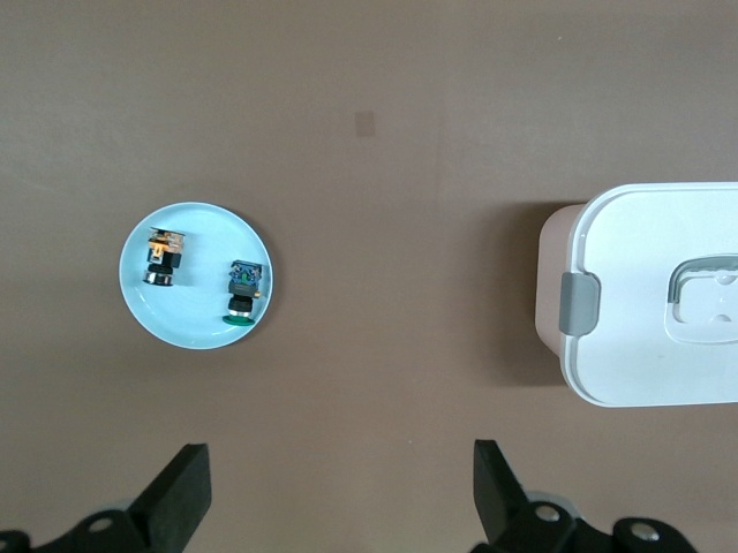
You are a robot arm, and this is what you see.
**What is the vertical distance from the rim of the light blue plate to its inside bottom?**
0.6 in

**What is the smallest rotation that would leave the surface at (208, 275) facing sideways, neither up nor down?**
89 degrees

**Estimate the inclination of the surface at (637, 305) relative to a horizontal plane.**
0 degrees

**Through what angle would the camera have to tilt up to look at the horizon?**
80 degrees

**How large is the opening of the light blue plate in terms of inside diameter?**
6.8 in

